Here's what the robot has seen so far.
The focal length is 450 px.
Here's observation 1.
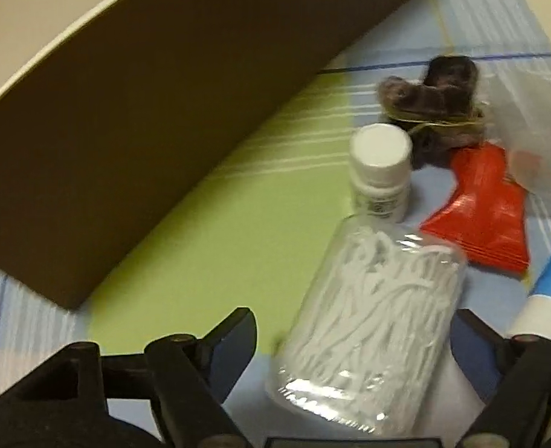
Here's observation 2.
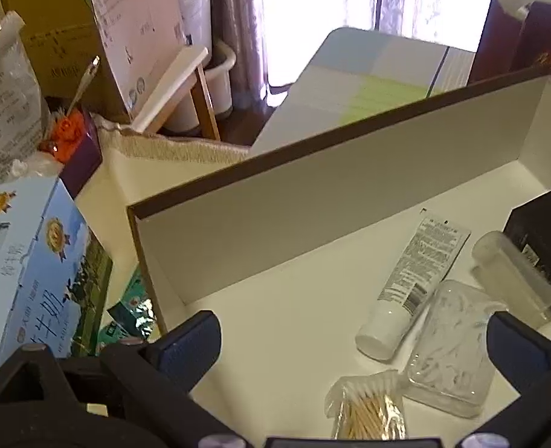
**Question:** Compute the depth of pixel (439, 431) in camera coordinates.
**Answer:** 261 millimetres.

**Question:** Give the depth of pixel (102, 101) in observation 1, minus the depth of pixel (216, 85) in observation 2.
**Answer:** -1353 millimetres.

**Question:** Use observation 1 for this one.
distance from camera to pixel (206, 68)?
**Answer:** 197 millimetres.

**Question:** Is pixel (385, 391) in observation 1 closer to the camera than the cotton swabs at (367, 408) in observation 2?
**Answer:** Yes.

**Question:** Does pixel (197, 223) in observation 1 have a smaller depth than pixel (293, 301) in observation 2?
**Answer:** Yes.

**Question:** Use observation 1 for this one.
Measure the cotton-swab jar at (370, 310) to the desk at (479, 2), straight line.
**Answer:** 254 millimetres.

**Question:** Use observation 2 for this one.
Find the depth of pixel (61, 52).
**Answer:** 882 millimetres.

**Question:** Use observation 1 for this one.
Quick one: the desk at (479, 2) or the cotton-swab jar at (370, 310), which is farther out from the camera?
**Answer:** The desk.

